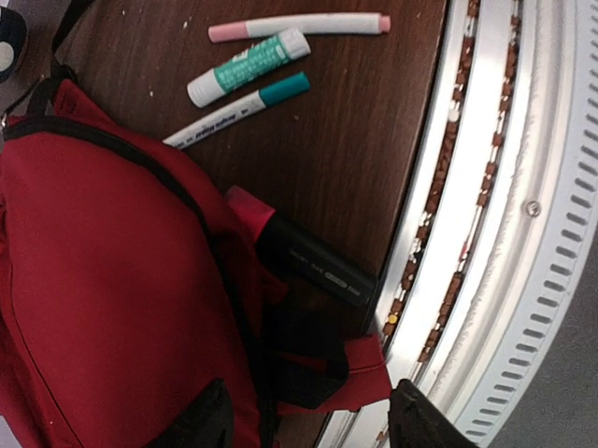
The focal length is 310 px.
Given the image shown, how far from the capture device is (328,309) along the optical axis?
196 millimetres

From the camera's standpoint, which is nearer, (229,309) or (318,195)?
(229,309)

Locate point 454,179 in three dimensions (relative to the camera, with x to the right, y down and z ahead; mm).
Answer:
(85, -31, 166)

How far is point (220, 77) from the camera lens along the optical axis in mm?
177

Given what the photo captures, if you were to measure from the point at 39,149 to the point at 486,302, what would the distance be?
0.899 feet

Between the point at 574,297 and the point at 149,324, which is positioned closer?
the point at 149,324

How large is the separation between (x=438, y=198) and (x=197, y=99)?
0.164m

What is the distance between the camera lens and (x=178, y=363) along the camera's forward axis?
0.134 metres

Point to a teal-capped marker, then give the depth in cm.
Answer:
[238,109], 18.5 cm

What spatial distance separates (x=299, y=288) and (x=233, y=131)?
112 mm

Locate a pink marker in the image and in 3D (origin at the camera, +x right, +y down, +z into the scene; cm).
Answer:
(299,24), at (-0.5, -13.2, 16.9)

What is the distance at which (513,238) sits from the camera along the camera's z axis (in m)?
0.159

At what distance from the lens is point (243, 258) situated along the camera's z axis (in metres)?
0.170

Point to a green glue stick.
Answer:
(248, 67)

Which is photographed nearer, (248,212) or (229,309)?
(229,309)

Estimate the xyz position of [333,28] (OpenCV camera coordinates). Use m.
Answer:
(0.016, -0.127, 0.166)

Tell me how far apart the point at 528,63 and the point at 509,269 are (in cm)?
13.0

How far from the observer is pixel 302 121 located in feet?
0.607

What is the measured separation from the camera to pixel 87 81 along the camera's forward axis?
0.754 ft

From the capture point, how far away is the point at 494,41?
146mm

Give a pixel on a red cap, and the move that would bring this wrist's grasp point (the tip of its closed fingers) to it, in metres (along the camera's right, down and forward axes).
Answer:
[249,214], offset (-0.035, -0.065, 0.093)
